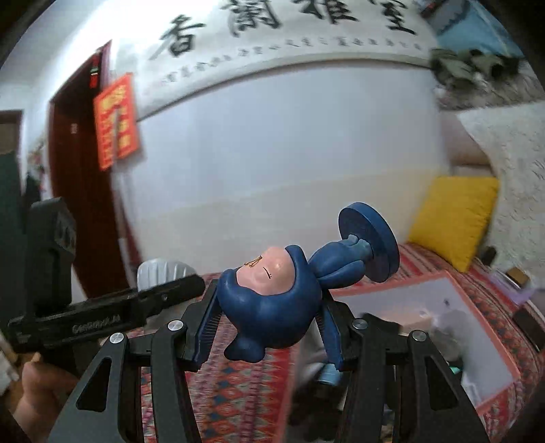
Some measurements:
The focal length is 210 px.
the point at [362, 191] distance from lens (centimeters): 80
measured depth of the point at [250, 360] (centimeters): 10
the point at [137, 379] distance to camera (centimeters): 6
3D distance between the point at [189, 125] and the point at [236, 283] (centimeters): 94
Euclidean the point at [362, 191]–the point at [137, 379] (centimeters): 90
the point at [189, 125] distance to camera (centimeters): 82
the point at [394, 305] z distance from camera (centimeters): 37
